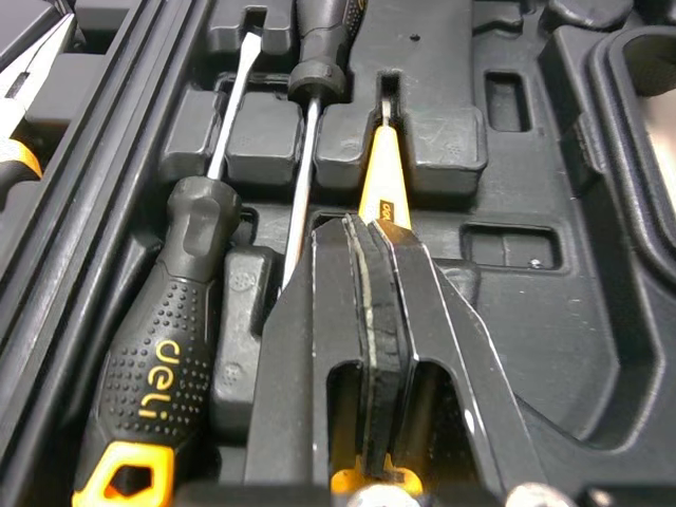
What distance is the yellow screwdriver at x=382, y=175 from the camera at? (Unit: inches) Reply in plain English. In this image, the depth of the yellow screwdriver at x=382, y=175 is roughly 4.6in.
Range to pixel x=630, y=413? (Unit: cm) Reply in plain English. From the lens, pixel x=630, y=413 is about 9.5cm away.
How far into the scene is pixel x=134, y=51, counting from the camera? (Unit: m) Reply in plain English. Pixel x=134, y=51 is at a depth of 0.133m.
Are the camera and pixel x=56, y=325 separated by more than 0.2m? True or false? false
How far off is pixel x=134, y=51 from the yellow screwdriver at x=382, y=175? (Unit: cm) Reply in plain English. Measured point to point, the yellow screwdriver at x=382, y=175 and pixel x=134, y=51 are 9.1cm apart.
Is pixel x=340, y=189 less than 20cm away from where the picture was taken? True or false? true
